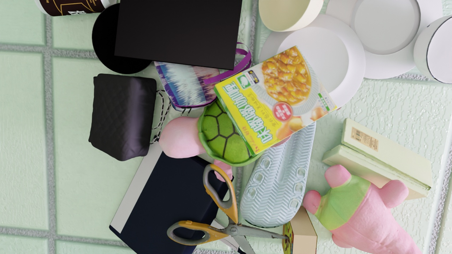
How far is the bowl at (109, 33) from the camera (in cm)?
60.3
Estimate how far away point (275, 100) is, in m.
0.529
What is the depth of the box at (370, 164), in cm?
61.8
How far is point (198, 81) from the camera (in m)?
0.557
